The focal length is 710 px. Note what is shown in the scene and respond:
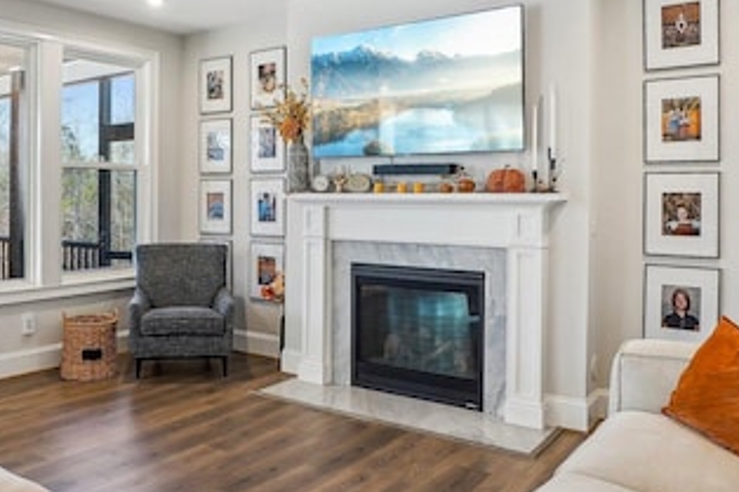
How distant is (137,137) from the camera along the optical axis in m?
5.44

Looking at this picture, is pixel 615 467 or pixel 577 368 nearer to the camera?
pixel 615 467

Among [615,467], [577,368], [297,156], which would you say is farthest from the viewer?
[297,156]

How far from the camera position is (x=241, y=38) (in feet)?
17.5

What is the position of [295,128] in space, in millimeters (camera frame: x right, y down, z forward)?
(-506, -785, 4628)

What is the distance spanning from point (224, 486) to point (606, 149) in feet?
8.61

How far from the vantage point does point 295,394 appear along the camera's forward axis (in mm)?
4377

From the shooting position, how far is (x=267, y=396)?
4324mm

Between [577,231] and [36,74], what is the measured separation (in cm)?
360

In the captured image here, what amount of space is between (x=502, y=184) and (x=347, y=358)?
59.1 inches

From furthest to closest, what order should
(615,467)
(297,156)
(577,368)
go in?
(297,156)
(577,368)
(615,467)

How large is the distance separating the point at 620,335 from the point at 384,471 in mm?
1633

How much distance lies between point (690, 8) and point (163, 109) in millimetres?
3674

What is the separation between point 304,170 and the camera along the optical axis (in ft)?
15.5

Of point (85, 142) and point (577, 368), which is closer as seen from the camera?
point (577, 368)

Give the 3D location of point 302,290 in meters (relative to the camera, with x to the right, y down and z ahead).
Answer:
(-0.48, 0.30, 4.85)

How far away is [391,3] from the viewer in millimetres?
4386

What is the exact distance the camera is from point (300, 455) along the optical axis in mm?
3443

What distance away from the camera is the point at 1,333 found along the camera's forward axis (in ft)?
14.5

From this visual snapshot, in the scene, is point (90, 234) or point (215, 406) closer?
point (215, 406)

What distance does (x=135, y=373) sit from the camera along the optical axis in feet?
15.4

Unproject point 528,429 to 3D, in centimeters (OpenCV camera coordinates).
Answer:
(78, 93, 398)

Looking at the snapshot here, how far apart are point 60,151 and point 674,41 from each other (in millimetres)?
3858
